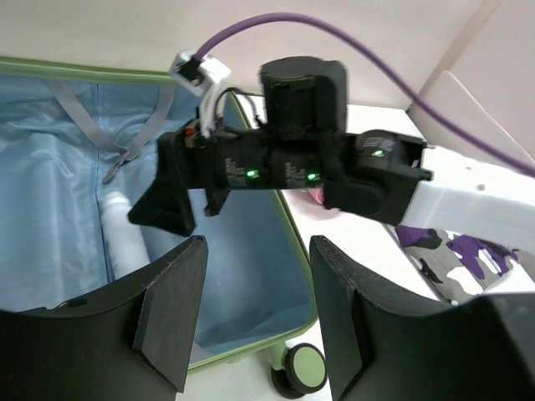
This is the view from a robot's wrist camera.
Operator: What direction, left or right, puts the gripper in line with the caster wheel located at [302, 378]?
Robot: right
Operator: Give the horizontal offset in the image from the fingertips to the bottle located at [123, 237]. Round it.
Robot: 18 cm to the left
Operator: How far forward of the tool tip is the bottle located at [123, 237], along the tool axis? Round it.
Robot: approx. 15 cm
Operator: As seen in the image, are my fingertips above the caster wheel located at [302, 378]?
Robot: yes
